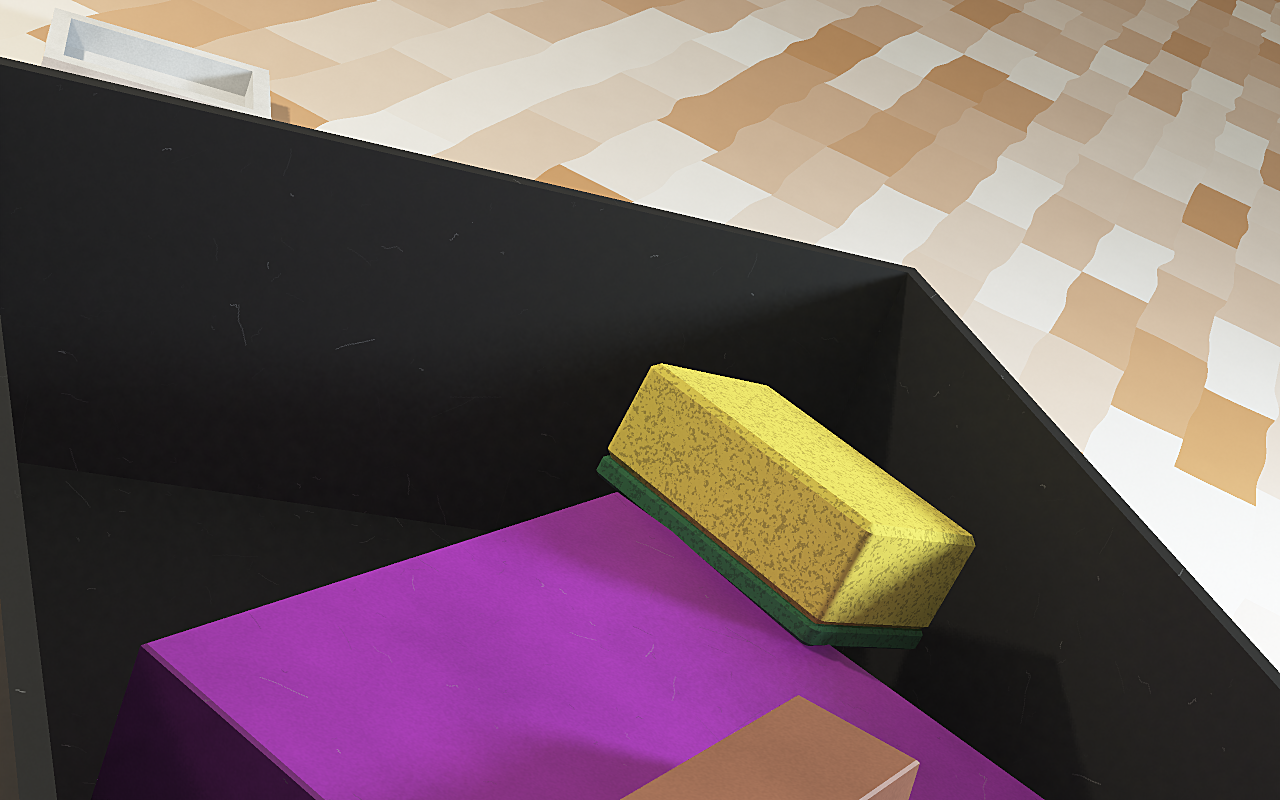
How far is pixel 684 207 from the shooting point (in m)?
1.008

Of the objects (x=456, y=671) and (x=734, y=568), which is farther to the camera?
(x=734, y=568)

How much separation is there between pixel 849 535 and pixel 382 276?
0.544ft

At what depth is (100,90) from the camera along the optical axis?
1.765ft

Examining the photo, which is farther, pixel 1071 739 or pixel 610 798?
pixel 1071 739

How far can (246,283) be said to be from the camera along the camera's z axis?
1.903ft

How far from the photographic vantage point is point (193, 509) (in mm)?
599

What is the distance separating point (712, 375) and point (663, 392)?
26 millimetres

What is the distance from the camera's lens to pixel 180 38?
0.954m

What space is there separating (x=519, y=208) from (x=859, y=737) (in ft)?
0.722

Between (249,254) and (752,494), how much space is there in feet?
0.524

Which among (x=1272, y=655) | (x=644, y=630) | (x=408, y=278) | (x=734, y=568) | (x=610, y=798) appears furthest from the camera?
(x=1272, y=655)

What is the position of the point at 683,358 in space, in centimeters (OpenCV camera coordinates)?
(1.4, -1.3, 64.0)

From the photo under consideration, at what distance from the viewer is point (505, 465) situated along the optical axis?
2.101 feet

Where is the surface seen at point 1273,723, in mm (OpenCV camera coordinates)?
(148, 76, 480)

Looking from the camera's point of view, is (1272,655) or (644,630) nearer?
(644,630)

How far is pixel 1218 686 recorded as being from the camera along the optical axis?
498 mm

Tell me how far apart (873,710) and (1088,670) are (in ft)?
0.241

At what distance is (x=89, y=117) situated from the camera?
54.1 centimetres

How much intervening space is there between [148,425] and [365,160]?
10.1 centimetres

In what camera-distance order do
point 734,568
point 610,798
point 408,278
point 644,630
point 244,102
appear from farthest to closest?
point 244,102
point 408,278
point 734,568
point 644,630
point 610,798

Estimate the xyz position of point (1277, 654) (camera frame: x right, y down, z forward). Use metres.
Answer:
(0.249, 0.099, 0.800)

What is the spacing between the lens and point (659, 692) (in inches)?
18.61
